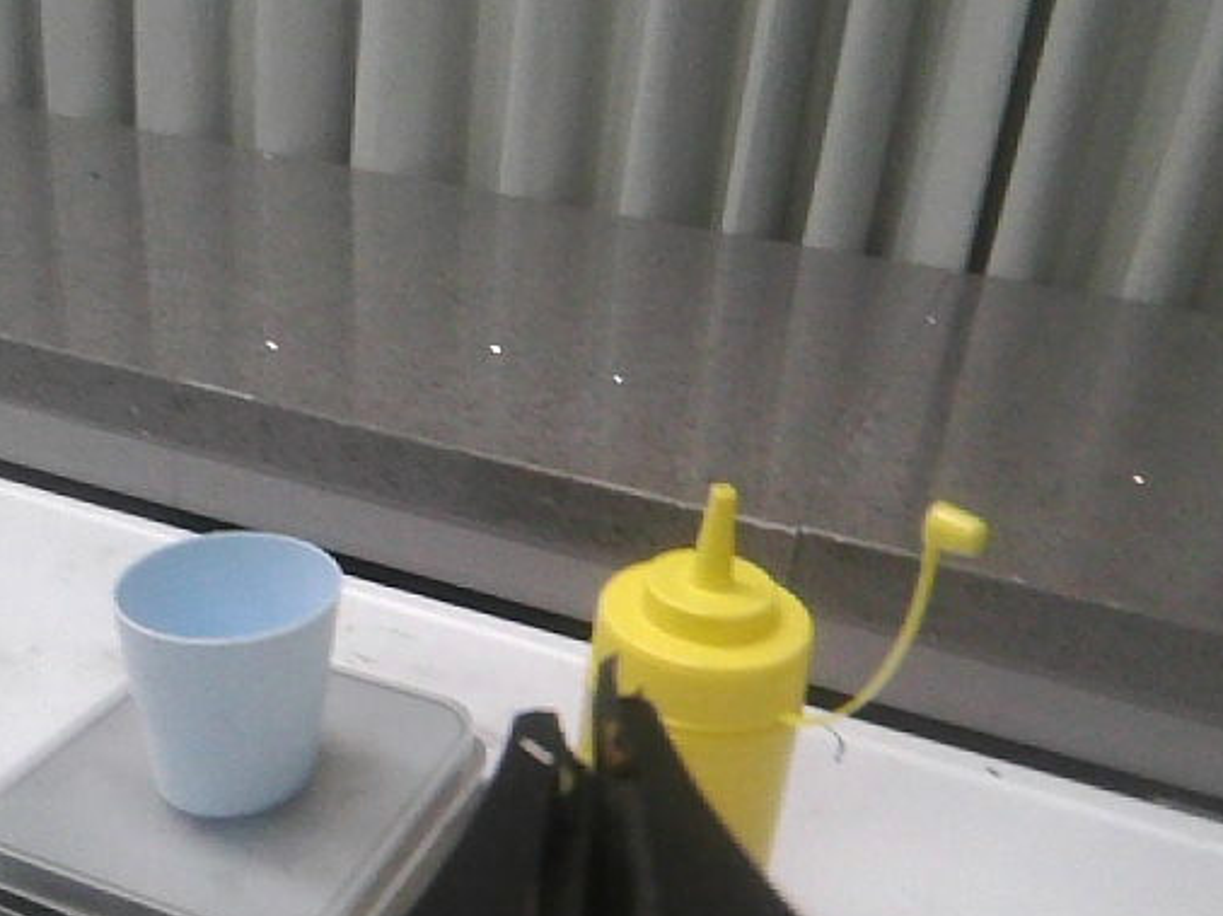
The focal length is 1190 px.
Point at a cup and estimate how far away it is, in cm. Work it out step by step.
Location: (230, 665)
Endpoints: (228, 532), (228, 818)
Apparent size = 818 − 532 = 286 px
Actual size ≈ 10.1 cm
Depth = focal length × actual size / apparent size = 1190 × 10.1 / 286 = 42.0 cm
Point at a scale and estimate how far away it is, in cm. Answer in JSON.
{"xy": [165, 888], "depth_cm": 39.5}
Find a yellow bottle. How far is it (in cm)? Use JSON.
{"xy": [711, 690], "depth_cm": 31.2}
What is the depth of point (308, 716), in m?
0.418
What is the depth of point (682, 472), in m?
0.608
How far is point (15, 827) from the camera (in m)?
0.414
